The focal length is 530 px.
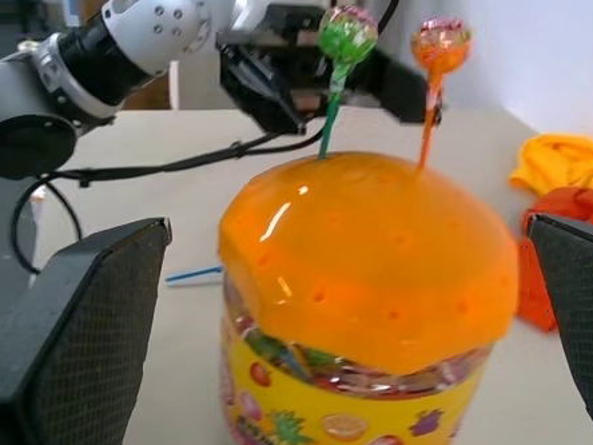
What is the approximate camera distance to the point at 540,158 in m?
0.724

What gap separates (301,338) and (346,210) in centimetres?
5.7

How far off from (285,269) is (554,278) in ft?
0.428

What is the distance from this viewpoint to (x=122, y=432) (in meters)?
0.079

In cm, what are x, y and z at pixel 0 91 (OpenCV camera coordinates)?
(-19.2, -8.5, 35.0)

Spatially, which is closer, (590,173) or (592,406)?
(592,406)

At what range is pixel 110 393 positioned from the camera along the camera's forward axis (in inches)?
2.96

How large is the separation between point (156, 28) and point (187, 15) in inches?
0.86

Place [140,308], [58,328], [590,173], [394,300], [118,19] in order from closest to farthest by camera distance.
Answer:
[58,328] → [140,308] → [394,300] → [118,19] → [590,173]

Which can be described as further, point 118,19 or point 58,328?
point 118,19

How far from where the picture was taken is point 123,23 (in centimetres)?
34.0

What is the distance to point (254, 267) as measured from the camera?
0.713 feet

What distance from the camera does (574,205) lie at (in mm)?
554

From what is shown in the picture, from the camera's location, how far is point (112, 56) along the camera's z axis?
0.350 metres

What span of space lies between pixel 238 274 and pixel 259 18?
0.519 ft

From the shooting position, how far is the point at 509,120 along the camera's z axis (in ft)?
2.925

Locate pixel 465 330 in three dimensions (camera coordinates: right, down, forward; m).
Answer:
(0.069, 0.044, 0.213)

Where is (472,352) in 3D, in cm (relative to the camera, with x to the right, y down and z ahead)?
(7.5, 5.5, 22.4)

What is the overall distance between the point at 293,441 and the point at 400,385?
60 mm

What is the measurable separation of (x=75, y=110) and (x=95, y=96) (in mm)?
17

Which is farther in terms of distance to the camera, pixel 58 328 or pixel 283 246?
pixel 283 246

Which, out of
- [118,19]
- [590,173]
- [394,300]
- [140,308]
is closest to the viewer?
[140,308]

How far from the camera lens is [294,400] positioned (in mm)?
232
